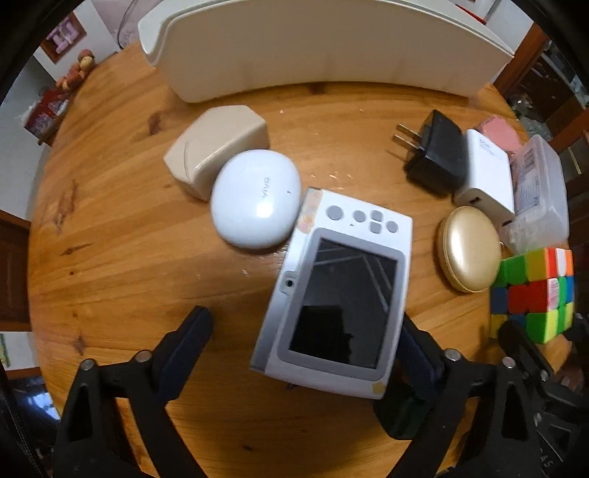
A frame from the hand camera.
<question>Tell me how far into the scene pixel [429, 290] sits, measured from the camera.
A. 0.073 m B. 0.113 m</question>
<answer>B</answer>
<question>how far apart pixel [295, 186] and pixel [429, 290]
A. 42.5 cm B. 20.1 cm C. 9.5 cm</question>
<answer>C</answer>
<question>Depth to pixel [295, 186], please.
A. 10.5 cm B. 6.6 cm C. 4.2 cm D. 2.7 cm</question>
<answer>A</answer>
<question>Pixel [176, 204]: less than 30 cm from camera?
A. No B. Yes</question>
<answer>B</answer>
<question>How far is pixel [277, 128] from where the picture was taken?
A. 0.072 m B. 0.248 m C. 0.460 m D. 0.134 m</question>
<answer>D</answer>
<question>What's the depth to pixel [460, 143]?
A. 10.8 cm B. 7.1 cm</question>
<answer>A</answer>
